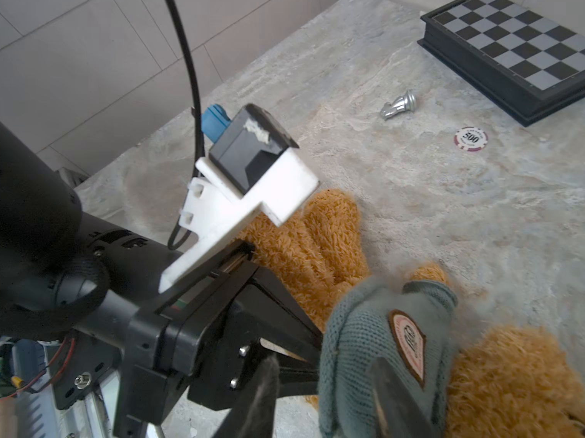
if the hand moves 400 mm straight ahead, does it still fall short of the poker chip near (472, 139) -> No.
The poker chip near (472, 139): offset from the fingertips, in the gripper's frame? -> Shift 8.3 in to the right, 1.1 in up and 11.6 in forward.
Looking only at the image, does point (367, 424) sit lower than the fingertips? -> Yes.
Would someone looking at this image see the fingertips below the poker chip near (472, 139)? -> Yes.
